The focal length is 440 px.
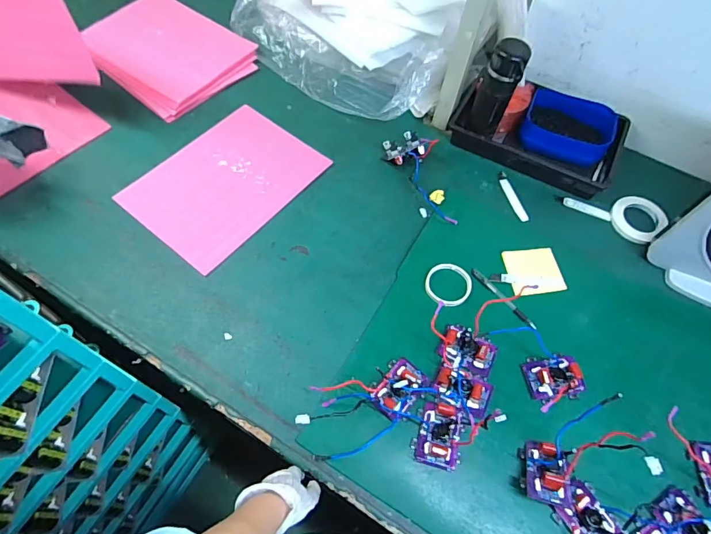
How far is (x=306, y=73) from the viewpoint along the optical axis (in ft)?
3.756

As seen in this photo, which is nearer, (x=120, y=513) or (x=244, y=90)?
(x=120, y=513)

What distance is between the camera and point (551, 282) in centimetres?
88.0

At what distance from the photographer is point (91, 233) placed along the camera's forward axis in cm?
91.1

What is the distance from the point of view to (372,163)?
1.015 metres

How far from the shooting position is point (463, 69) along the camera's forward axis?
36.58 inches

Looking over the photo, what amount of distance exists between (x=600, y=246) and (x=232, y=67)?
0.997 metres

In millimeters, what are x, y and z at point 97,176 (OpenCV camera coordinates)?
(-576, -201, 979)

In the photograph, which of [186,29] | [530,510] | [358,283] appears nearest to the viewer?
[530,510]

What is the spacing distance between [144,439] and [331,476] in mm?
477

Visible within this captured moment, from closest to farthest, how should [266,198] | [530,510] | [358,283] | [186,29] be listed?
[530,510] < [358,283] < [266,198] < [186,29]

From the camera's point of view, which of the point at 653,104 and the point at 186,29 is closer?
the point at 653,104

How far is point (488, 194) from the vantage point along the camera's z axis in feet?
3.248

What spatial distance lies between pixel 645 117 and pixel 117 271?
4.064 feet

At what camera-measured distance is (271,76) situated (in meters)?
1.160

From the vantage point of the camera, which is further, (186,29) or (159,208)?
(186,29)

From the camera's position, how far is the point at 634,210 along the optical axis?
997 mm

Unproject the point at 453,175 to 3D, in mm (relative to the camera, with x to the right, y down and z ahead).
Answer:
(227, -211, 1015)

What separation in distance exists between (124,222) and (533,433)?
2.915ft

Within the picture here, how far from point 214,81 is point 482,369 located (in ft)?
3.104

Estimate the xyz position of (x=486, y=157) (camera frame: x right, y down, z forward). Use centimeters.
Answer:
(31.8, -26.5, 106.4)

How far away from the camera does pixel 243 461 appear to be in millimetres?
1363

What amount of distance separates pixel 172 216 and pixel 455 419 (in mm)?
685
